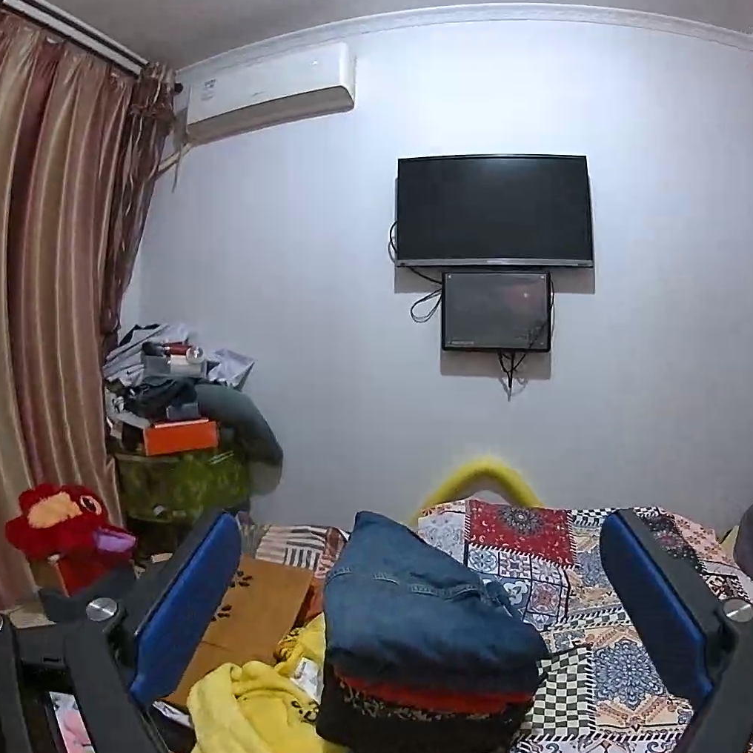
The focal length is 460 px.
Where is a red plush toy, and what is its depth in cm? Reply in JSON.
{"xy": [62, 516], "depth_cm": 79.6}
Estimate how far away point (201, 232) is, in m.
1.82
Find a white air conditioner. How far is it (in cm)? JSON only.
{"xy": [269, 91], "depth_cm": 156.1}
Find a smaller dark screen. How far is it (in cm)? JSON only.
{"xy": [496, 310], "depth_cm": 154.9}
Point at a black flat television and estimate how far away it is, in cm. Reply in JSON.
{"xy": [492, 209], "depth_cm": 152.0}
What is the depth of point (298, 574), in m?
0.96
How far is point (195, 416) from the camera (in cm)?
144.6
